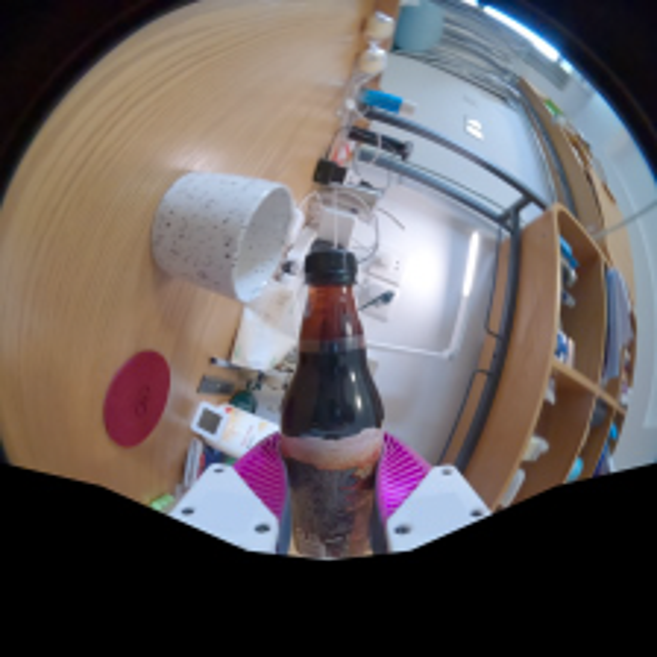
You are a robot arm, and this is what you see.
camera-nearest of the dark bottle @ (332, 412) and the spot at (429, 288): The dark bottle @ (332, 412)
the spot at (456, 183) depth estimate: 655 millimetres
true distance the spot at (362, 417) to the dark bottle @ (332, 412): 12 millimetres
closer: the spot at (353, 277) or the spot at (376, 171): The spot at (353, 277)
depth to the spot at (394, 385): 596 millimetres
